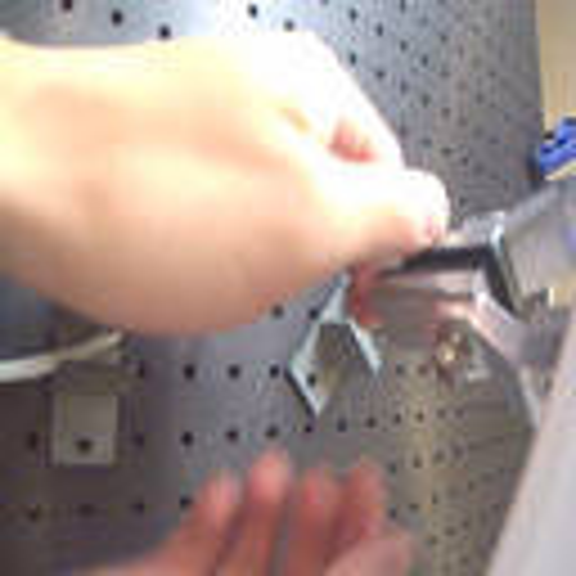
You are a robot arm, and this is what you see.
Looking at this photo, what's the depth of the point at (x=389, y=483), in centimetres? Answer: 30.1 cm.
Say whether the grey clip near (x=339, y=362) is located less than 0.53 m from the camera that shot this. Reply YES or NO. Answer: YES.
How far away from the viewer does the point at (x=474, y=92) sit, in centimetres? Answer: 36.8 cm.
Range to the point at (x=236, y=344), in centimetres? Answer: 23.6 cm.
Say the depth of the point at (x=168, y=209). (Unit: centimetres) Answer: 9.9 cm.
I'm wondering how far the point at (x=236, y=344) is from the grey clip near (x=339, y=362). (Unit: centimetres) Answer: 6.5 cm.
